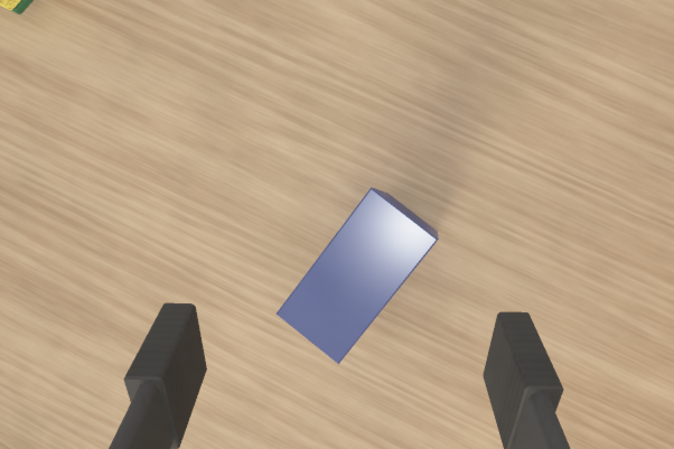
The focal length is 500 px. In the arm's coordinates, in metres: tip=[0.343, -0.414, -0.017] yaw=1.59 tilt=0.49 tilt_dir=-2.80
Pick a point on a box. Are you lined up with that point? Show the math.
Box: pixel (357, 273)
Where the gripper would land: (375, 297)
Gap right in the picture ≈ -0.009 m
Gap up in the picture ≈ 0.010 m
Picture right, in the arm's axes = (cos(yaw), sin(yaw)) = (cos(1.59), sin(1.59)) = (-0.019, 1.000)
Picture up, in the arm's axes = (-sin(yaw), cos(yaw)) = (-1.000, -0.019)
Move = gap right · picture right + gap up · picture up = -0.009 · (-0.019, 1.000) + 0.010 · (-1.000, -0.019) = (-0.010, -0.009) m
New position = tip + move = (0.343, -0.414) + (-0.010, -0.009) = (0.333, -0.423) m
Distance to move = √((-0.010)² + (-0.009)²) = 0.013 m
Lined up (within 0.02 m)? 0.013 < 0.02, so yes
